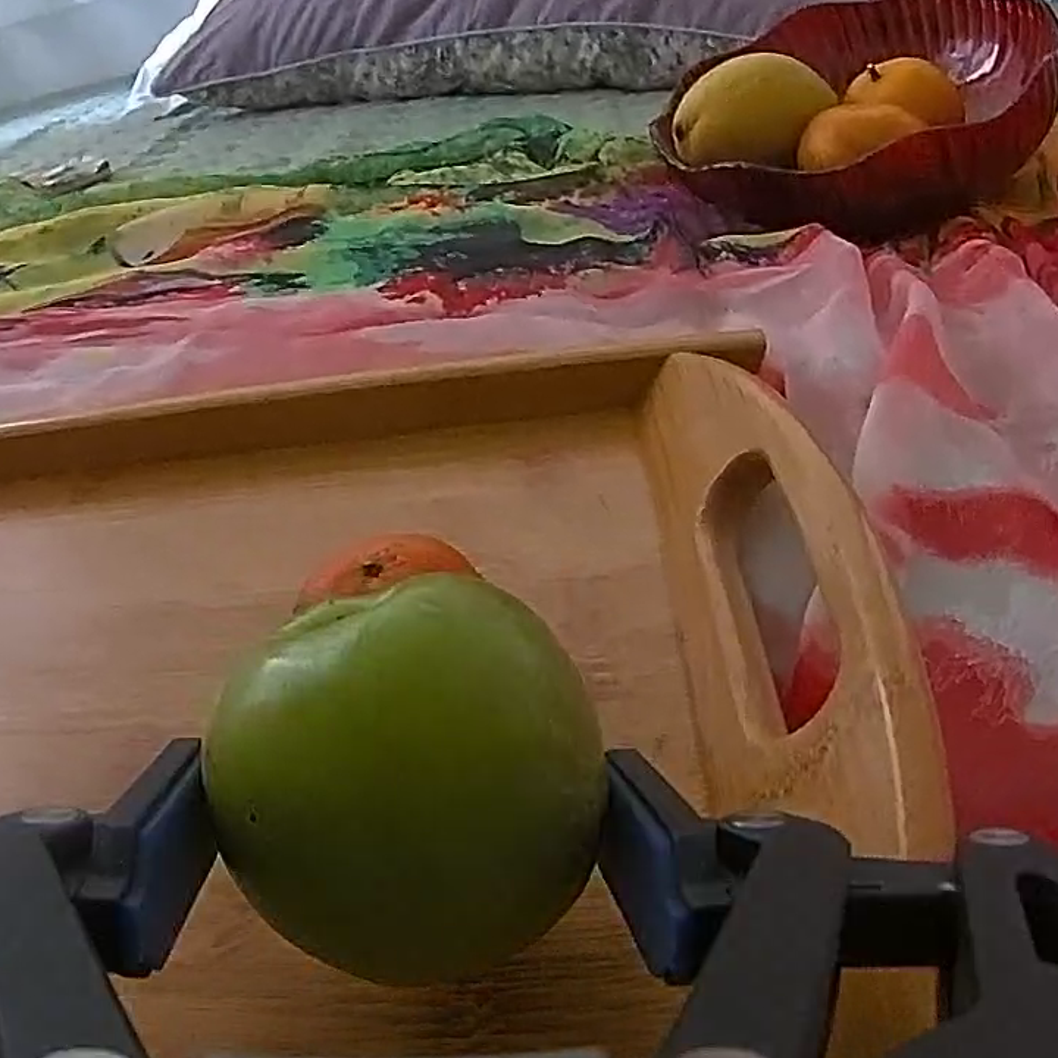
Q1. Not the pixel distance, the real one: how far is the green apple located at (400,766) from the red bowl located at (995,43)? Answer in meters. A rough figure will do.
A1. Roughly 0.53 m in a straight line.

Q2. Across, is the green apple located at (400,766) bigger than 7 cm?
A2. No

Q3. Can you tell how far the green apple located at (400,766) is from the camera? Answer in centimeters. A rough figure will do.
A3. Looks like 11 cm.

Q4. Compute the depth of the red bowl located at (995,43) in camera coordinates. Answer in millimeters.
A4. It's about 462 mm away.

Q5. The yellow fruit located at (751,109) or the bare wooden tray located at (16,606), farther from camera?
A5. It would be the yellow fruit.

